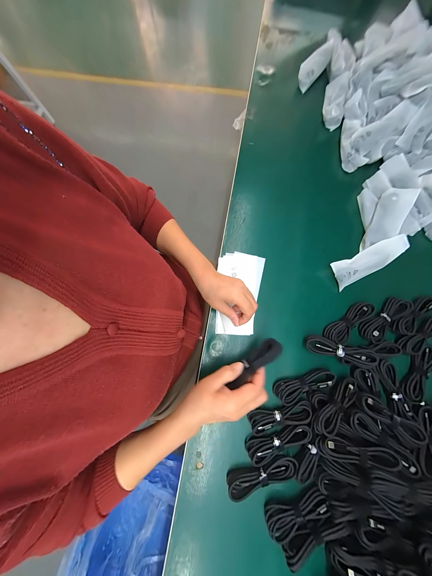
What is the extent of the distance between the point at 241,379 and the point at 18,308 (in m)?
0.27

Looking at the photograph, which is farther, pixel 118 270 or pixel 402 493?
pixel 402 493

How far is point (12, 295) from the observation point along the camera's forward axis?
5.17 inches

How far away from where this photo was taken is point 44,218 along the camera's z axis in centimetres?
15.3

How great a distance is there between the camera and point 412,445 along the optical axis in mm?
294

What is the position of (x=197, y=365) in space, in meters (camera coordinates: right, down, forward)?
(-0.049, 0.199, 0.469)

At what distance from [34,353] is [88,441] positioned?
0.344ft

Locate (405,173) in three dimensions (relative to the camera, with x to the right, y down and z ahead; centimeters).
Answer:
(41.3, -25.0, 39.8)

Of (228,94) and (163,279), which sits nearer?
(163,279)

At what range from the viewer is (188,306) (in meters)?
0.37

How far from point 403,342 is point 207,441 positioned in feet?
1.33

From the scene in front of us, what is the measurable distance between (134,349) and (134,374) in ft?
0.09

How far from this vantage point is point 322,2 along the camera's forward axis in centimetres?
63.3

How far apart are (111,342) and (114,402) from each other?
60 millimetres

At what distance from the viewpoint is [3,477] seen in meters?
0.14

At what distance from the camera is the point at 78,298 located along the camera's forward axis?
6.44 inches

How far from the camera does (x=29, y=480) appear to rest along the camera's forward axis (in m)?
0.15

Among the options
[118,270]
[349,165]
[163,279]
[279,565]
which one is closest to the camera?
[118,270]

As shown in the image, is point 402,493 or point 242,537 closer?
point 402,493

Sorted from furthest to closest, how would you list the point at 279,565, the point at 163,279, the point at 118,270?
the point at 279,565 > the point at 163,279 > the point at 118,270

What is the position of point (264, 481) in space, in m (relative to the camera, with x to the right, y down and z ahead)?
(0.078, 0.314, 0.297)

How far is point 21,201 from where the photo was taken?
5.65 inches

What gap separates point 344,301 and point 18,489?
1.632 feet
